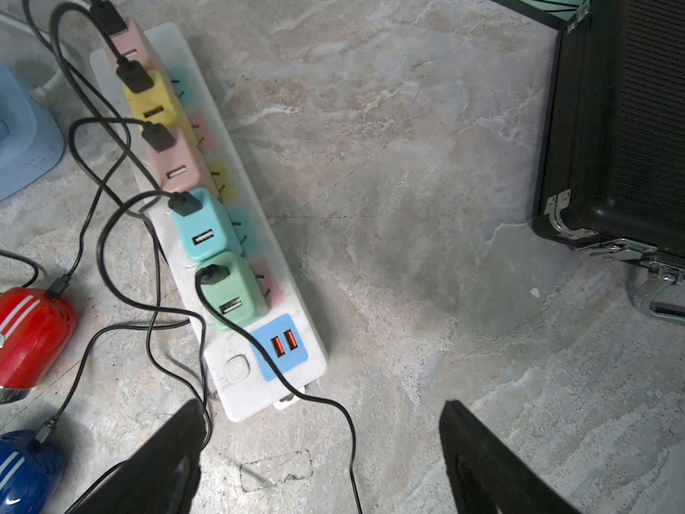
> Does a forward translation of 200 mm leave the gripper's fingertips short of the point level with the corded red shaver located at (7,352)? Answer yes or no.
no
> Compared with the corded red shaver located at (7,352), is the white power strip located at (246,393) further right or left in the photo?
right
